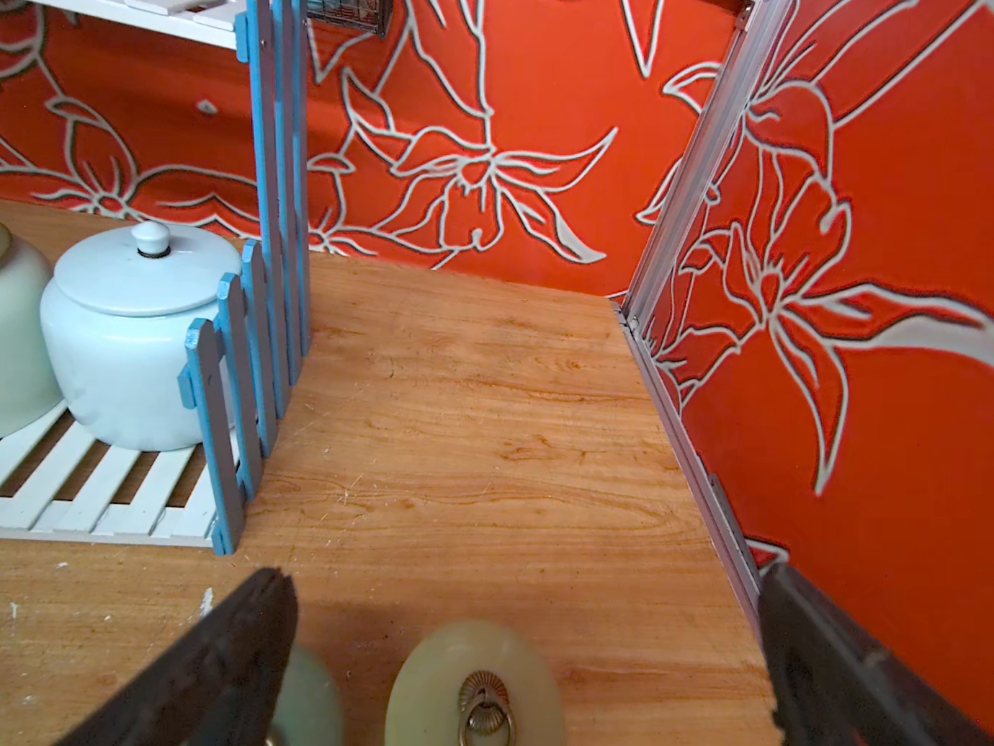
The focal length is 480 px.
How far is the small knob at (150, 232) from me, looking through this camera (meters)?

0.305m

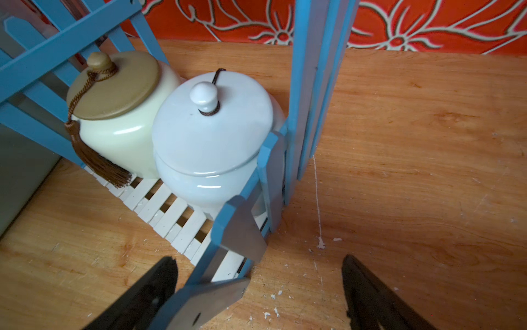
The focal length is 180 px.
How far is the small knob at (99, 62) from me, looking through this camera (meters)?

0.178m

